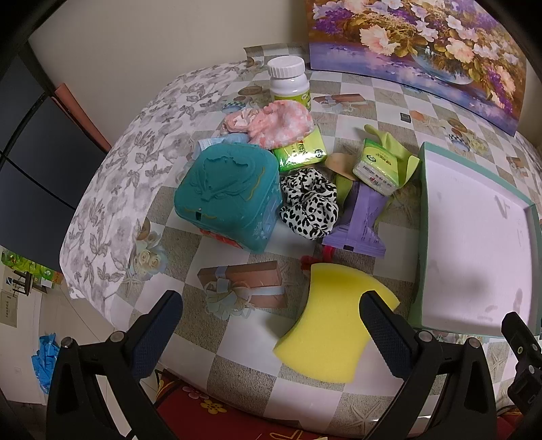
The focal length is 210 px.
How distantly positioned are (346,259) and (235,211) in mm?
124

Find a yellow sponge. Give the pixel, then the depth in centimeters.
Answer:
(334, 325), 14.1 centimeters

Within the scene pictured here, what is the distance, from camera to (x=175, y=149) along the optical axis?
32.8cm

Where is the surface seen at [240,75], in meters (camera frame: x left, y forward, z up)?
(0.073, 0.406, 0.391)

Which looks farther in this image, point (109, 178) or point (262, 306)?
point (109, 178)

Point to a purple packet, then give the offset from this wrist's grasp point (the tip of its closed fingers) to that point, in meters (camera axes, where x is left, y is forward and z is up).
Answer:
[361,223], offset (-0.083, 0.044, 0.042)

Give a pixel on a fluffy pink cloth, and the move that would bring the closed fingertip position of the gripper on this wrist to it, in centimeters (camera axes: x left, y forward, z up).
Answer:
[281, 124], offset (-1.4, 9.0, 16.2)

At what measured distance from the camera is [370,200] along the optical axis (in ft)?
0.595

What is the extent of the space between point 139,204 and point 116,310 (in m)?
0.175

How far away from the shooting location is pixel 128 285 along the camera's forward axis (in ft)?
0.791

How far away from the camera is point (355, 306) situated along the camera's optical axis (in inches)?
5.54

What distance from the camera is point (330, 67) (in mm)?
339

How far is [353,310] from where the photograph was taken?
140 mm

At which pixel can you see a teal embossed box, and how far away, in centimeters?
[229, 193], 15.4 centimeters

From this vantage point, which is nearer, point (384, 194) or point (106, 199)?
point (384, 194)

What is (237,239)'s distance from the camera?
0.563 ft

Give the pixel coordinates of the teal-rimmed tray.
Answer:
[474, 248]

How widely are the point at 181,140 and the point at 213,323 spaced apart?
1.041ft

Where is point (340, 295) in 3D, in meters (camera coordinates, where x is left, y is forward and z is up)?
(-0.052, 0.143, -0.047)

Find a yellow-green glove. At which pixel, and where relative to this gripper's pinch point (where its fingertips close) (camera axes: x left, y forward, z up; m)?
(403,152), offset (-0.185, 0.098, 0.145)

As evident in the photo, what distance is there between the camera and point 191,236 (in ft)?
0.814

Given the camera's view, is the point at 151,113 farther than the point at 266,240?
Yes

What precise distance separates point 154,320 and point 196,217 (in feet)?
0.318
